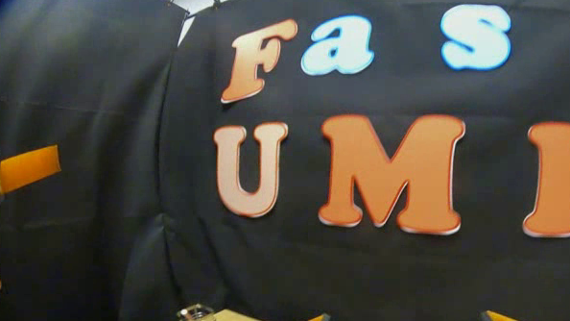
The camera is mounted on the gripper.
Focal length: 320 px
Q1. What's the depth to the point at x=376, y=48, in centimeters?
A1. 68.6 centimeters.

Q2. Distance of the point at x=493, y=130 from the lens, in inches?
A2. 20.5 inches.

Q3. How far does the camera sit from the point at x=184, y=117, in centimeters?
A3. 108.0 centimeters.

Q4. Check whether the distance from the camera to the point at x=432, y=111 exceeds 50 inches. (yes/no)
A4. No.

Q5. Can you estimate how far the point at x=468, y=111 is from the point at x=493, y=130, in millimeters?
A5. 70 millimeters.

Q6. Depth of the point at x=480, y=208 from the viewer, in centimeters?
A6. 53.1 centimeters.

